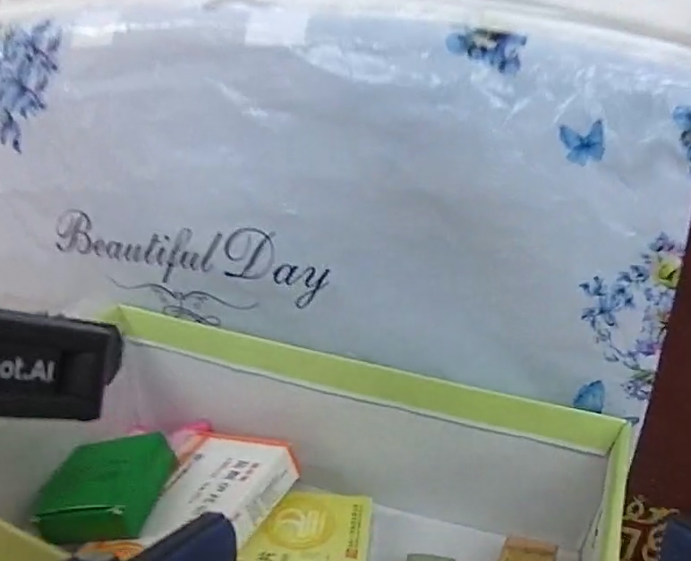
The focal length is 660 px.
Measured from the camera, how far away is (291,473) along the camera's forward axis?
32.2 centimetres

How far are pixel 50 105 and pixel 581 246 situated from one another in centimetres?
28.3

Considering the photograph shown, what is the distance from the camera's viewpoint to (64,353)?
12.4 centimetres

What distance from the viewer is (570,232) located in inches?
10.44

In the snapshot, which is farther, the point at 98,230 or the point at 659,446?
the point at 98,230

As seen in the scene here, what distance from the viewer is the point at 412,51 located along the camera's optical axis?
265 mm

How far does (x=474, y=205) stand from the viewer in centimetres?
27.6

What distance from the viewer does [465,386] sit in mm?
295

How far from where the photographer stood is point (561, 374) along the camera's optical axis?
28.7 centimetres

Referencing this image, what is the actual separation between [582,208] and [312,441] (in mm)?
177

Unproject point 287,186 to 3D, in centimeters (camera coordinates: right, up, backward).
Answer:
(-2.7, 4.3, -30.3)

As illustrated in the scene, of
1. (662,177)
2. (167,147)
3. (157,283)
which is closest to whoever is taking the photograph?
(662,177)

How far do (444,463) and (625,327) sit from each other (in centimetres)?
10.8

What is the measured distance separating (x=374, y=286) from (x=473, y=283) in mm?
45

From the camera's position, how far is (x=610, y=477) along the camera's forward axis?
0.820 ft

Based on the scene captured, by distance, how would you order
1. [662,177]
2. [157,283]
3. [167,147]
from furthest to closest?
1. [157,283]
2. [167,147]
3. [662,177]

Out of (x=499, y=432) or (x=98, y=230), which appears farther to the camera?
(x=98, y=230)

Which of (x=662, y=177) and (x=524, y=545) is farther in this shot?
(x=524, y=545)

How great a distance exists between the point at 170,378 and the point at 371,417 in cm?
12.1

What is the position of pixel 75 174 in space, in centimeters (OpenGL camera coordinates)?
(-14.9, 6.0, -34.3)

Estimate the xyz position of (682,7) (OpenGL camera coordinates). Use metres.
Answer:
(0.135, 0.119, -0.237)

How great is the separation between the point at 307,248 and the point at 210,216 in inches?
2.07

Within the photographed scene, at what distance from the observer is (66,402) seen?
0.411 feet
